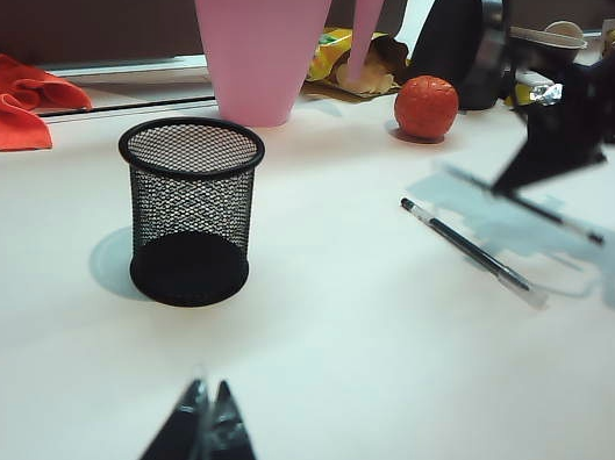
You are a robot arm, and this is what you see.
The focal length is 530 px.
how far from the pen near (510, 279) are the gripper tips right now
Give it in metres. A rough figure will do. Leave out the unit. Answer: 0.36
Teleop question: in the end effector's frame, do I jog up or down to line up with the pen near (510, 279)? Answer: down
